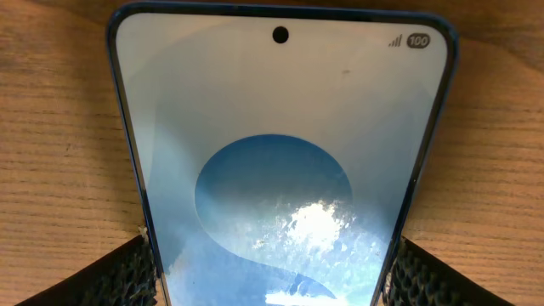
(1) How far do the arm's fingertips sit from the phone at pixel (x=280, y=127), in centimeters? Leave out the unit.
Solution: 5.0
